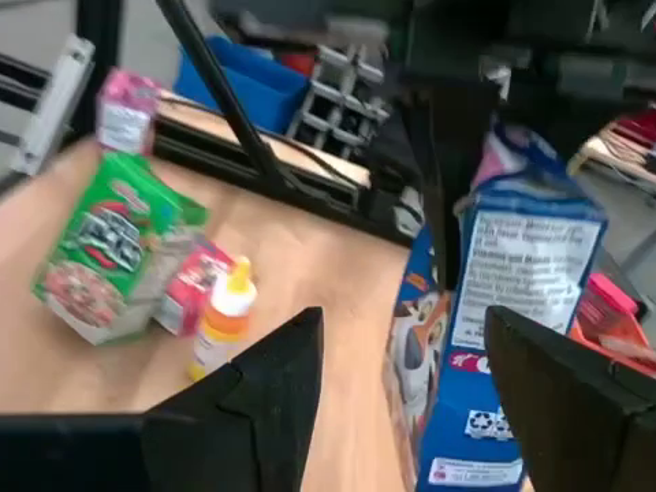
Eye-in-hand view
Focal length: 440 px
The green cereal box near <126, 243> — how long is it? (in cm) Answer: About 12.1 cm.
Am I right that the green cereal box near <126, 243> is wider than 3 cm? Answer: Yes.
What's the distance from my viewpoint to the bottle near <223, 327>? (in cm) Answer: About 29.6 cm.
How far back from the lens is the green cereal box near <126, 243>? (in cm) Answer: About 30.5 cm.
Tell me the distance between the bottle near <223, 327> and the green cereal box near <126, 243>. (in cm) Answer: About 9.0 cm.
